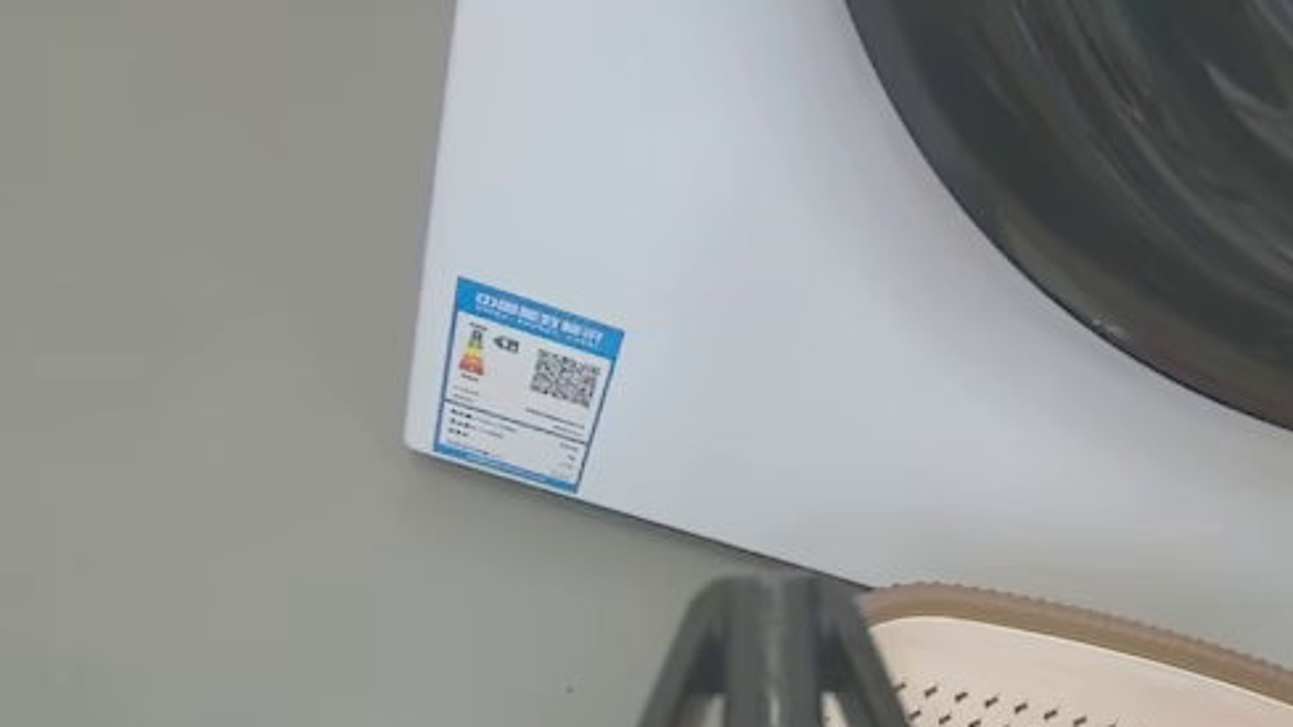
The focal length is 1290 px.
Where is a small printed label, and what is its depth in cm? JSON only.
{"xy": [532, 358], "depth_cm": 52.6}
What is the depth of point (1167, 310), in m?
0.417
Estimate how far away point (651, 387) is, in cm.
52.6
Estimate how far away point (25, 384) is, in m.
0.574
